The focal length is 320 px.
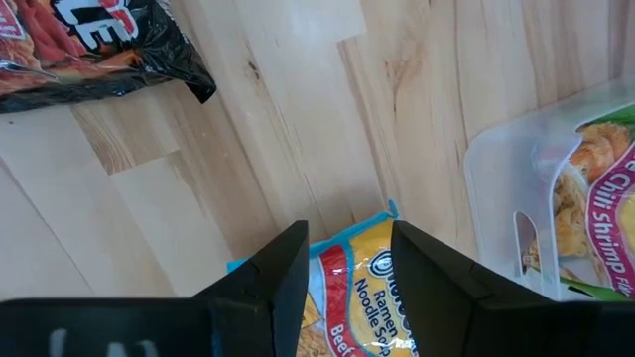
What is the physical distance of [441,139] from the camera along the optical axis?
228 mm

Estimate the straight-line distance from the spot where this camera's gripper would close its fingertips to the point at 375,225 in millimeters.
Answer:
96

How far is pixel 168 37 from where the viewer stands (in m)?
0.135

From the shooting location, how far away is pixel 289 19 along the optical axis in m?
0.186

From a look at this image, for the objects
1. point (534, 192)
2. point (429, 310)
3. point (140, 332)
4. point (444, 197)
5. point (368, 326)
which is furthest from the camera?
point (444, 197)

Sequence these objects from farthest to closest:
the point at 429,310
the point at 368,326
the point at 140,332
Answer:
the point at 368,326 > the point at 429,310 > the point at 140,332

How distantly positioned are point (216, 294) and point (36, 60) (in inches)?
5.59

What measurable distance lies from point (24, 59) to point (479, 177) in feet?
0.892

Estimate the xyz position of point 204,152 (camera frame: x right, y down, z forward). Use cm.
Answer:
(-7.2, -1.8, 19.6)

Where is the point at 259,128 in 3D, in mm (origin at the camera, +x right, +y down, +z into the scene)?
(-39, -33, 199)

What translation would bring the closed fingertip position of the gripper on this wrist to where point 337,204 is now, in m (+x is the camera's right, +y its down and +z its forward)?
(0.000, -0.002, 0.115)

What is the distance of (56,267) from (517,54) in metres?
0.334

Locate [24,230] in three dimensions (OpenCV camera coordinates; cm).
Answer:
(-17.5, 2.9, 18.5)

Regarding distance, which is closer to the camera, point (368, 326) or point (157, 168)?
point (157, 168)

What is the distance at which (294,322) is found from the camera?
79 mm

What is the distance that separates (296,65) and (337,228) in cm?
11.3

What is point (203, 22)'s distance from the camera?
0.177 meters

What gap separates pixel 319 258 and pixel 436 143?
0.116 meters

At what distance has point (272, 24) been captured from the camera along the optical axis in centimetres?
18.4

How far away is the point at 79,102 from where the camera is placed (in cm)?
17.2

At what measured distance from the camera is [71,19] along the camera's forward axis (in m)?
0.127

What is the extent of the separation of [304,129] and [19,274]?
0.636 feet

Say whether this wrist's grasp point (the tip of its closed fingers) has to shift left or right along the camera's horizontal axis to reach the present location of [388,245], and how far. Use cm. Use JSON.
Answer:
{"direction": "right", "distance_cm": 3.1}

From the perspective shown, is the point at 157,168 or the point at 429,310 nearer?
the point at 429,310

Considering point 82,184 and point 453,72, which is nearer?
point 82,184

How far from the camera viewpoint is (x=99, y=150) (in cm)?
18.3

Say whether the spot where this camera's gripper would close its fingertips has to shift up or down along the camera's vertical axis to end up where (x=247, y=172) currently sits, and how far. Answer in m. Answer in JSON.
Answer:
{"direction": "up", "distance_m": 0.024}
